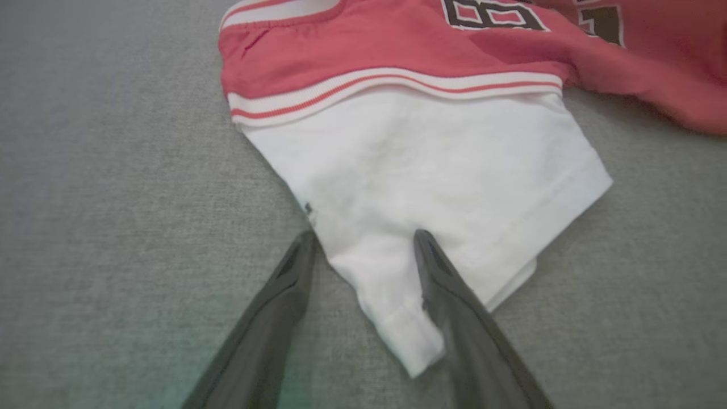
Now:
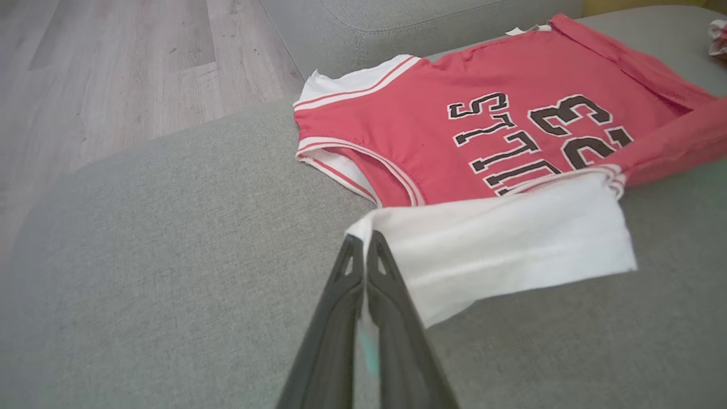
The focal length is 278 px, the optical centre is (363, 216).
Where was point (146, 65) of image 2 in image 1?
out of view
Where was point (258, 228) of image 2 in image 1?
[177, 16]
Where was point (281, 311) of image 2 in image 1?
[141, 78]
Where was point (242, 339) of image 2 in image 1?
[75, 90]
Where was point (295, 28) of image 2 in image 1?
out of view
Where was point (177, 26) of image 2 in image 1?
out of view
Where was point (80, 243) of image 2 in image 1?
out of view
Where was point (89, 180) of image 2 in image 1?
out of view
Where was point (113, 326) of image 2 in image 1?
out of view
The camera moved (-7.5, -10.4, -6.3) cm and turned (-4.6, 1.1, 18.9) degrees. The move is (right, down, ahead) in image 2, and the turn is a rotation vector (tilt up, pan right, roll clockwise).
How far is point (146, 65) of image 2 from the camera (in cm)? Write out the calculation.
Match in image 1: out of view, so can't triangulate
Estimated depth ≈ 94.8 cm
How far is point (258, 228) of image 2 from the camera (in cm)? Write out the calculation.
Match in image 1: (177, 16)
Lens distortion: too large to triangulate
Estimated depth ≈ 22.1 cm
